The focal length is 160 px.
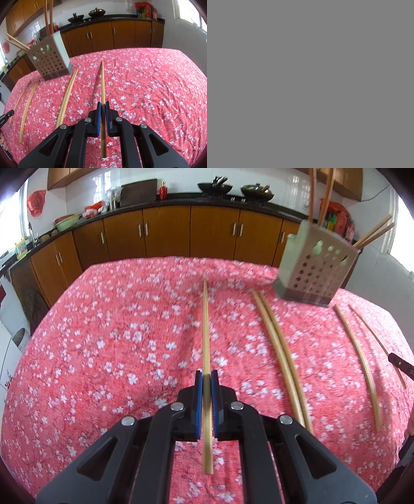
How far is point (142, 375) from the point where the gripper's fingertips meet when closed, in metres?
0.06

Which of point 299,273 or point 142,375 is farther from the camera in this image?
point 299,273

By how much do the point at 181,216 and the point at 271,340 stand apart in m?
1.22

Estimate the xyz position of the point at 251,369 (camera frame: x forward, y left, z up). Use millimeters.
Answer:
(155, -46, -34)

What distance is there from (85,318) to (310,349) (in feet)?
1.06

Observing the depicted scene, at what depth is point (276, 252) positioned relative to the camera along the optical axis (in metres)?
1.17

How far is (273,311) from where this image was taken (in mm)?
222

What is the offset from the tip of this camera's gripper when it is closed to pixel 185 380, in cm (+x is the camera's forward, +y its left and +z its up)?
(1.4, 1.9, -0.6)

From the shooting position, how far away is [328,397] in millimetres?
133

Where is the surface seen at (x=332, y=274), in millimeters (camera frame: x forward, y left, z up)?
(194, -216, 108)

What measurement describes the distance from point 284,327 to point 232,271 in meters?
0.16

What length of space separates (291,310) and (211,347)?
15.5 centimetres

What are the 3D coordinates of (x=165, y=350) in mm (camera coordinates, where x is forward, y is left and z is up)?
(164, 43, -15)

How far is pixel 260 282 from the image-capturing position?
0.28 meters

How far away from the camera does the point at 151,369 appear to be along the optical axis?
0.15m

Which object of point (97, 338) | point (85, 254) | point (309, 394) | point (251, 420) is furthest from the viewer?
point (85, 254)

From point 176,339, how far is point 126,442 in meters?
0.14

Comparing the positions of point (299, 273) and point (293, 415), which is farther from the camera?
point (299, 273)

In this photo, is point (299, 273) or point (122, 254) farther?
point (122, 254)

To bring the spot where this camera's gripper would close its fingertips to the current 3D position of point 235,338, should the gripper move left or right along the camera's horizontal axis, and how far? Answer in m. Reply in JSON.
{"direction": "right", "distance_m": 0.034}

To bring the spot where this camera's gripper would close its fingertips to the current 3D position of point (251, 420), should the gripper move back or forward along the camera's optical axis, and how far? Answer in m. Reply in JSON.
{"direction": "back", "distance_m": 0.070}

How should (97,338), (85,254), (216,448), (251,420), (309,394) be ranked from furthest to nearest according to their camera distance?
1. (85,254)
2. (97,338)
3. (309,394)
4. (216,448)
5. (251,420)

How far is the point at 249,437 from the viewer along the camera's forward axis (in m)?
0.05

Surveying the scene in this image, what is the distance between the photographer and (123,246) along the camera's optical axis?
1069 mm

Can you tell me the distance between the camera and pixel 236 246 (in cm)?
115.9

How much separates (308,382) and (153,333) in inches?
7.42

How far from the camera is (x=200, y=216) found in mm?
948
